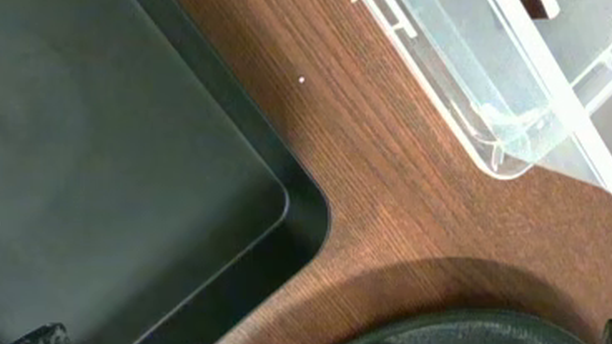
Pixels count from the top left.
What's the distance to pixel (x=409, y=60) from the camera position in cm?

29.7cm

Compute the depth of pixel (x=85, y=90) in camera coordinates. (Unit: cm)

25.2cm

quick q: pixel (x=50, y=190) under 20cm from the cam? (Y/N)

N

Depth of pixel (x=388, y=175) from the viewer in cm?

30.7cm

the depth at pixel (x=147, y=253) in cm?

27.3cm

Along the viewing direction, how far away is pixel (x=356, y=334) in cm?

31.8cm

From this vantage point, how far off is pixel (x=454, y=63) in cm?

29.7cm

